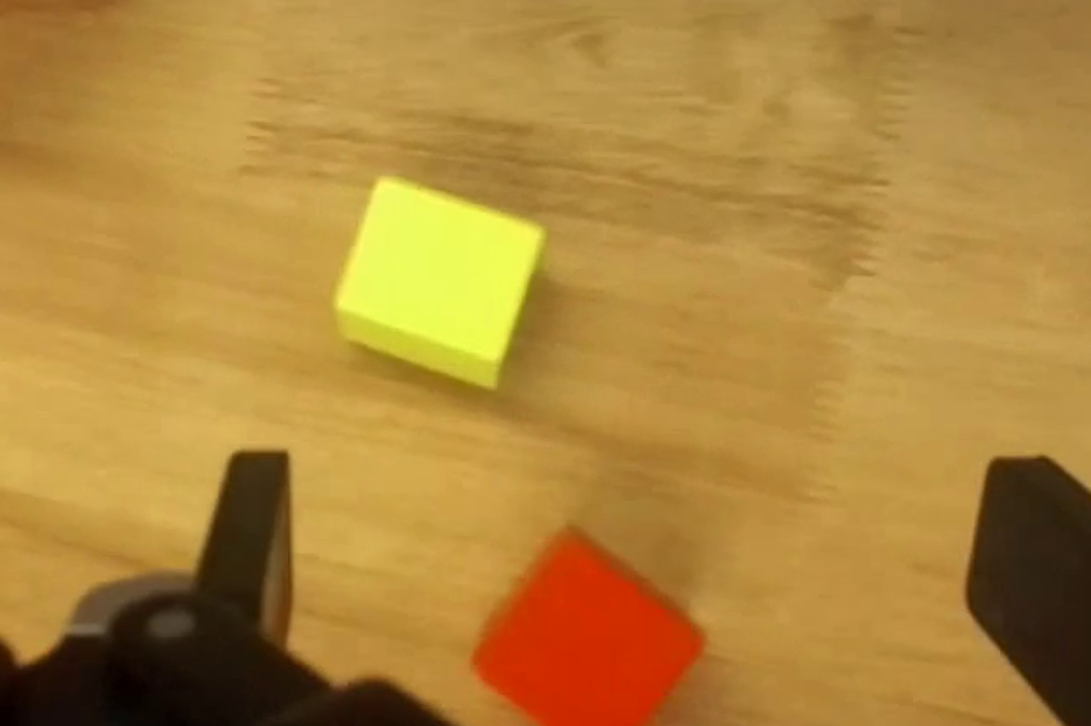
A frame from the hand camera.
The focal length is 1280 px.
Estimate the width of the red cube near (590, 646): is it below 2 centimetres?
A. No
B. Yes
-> A
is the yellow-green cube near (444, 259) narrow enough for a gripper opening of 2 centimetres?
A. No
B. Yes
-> A
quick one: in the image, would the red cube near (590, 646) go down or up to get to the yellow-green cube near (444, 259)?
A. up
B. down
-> A
